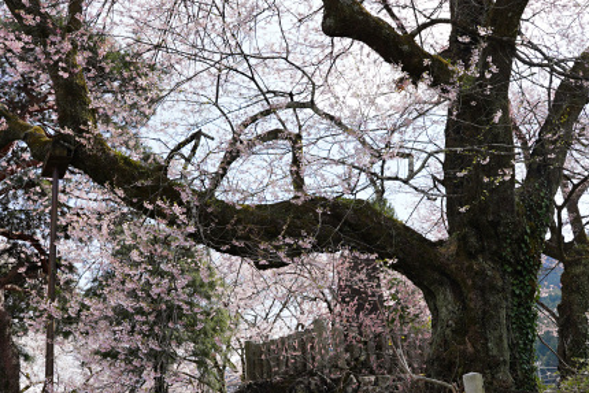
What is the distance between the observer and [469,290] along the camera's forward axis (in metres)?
5.97

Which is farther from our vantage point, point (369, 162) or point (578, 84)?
point (578, 84)

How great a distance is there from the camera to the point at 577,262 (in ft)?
32.7

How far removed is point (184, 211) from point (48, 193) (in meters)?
6.67

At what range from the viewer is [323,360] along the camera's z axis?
8.77 metres

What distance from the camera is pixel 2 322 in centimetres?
1204

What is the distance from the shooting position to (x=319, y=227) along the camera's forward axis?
18.7 ft

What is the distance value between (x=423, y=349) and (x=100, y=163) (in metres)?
4.86

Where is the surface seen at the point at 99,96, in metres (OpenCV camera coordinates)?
(-3.37, -1.72, 10.52)

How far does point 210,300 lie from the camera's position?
12.4 m

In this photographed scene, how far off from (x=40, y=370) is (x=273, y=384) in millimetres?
10667

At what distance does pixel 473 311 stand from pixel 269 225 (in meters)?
2.11

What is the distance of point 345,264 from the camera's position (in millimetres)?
8796

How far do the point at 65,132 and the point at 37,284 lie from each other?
7.76 metres

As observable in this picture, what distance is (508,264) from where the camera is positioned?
6256 mm

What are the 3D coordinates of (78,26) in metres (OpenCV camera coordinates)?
(-2.23, -1.75, 6.29)

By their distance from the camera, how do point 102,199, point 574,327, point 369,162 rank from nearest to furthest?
point 369,162, point 102,199, point 574,327

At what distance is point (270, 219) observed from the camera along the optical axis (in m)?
5.79

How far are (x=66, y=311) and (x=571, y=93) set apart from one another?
32.1ft

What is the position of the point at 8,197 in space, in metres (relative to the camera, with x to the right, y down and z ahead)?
(-5.98, 0.03, 12.66)

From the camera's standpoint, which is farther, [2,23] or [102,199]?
[2,23]

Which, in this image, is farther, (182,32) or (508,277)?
(182,32)

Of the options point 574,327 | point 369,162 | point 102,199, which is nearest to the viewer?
point 369,162
